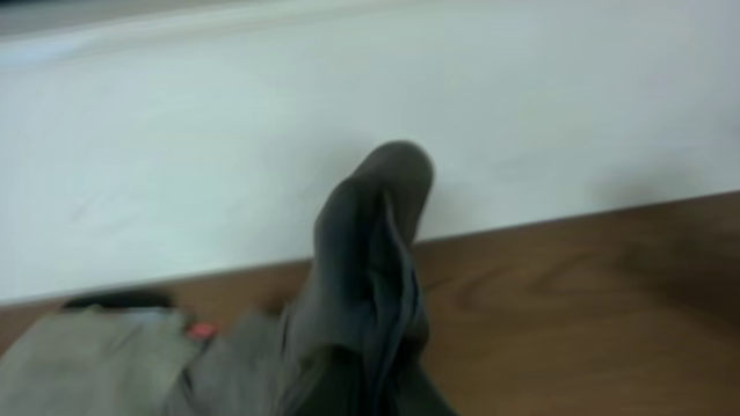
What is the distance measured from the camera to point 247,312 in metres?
0.523

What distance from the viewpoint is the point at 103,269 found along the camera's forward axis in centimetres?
54.0

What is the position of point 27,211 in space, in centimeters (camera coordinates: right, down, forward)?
(-39.8, 0.4, 43.7)

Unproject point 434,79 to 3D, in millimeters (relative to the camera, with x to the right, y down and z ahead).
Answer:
(64, -127, 371)

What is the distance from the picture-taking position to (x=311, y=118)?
15.28 inches

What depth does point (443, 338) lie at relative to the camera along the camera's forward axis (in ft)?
1.594

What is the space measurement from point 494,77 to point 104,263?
0.564m

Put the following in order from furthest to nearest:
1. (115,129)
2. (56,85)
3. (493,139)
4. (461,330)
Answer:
(461,330) → (493,139) → (115,129) → (56,85)

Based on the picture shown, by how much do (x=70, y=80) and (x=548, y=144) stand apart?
19.58 inches

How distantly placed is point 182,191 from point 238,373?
0.222 meters

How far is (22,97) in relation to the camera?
0.338m

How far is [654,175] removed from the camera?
52.7 centimetres

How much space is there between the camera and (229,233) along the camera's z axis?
1.679ft

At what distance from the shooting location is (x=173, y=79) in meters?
0.340

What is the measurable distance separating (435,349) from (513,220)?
0.228 m

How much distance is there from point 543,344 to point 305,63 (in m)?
0.430

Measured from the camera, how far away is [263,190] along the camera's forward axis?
45.7cm

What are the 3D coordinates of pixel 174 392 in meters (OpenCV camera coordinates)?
(-0.227, 0.215, 0.436)

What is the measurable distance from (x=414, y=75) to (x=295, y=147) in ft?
0.486

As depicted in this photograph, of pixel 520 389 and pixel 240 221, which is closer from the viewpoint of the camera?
pixel 520 389

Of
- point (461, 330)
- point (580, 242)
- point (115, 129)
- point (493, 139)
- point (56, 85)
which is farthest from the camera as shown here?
point (580, 242)

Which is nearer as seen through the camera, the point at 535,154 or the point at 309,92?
the point at 309,92

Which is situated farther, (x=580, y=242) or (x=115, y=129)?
(x=580, y=242)
